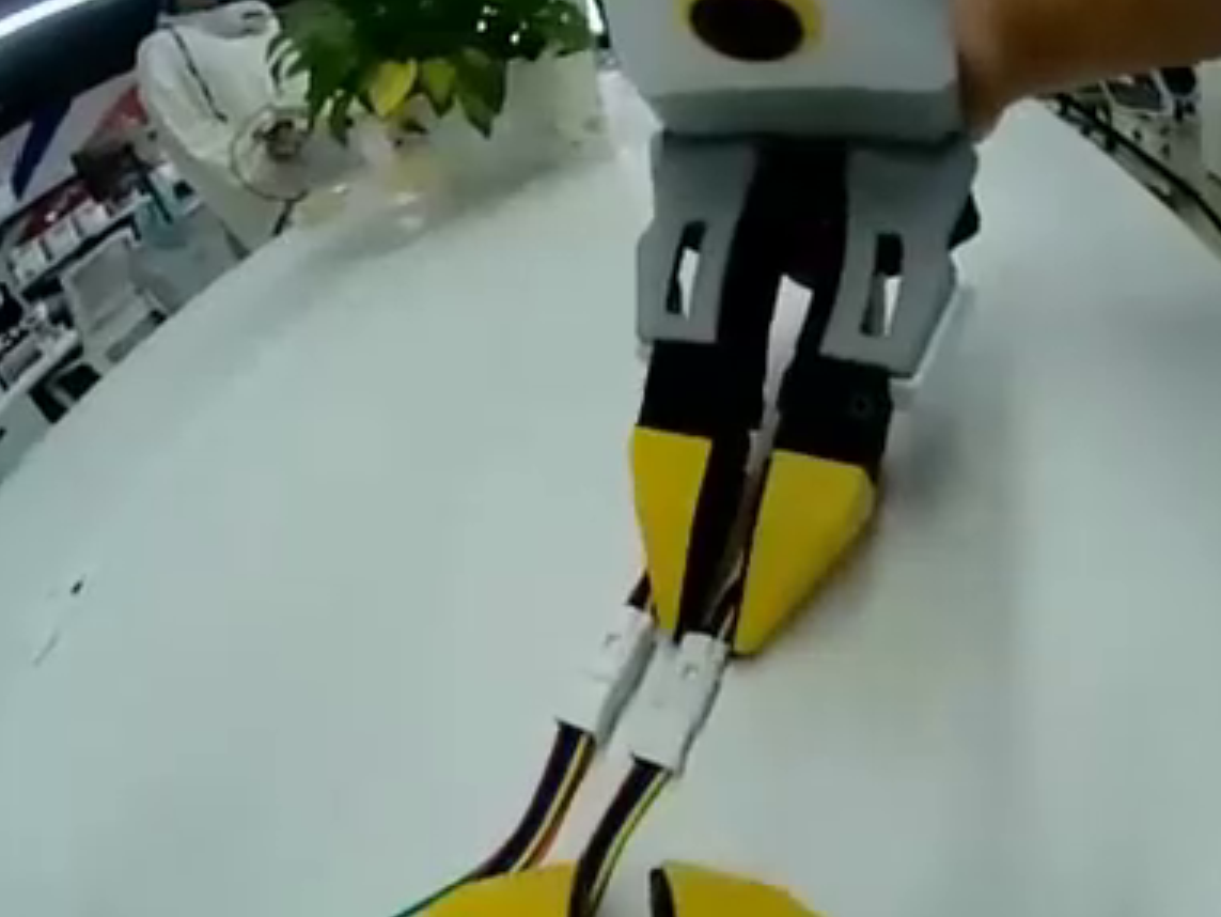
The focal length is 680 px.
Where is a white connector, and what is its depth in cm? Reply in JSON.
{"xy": [681, 687], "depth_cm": 15.1}
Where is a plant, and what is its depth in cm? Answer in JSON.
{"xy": [424, 20], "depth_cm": 44.4}
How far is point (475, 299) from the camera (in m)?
0.37
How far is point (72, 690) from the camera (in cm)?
22.6
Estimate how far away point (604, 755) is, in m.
0.15
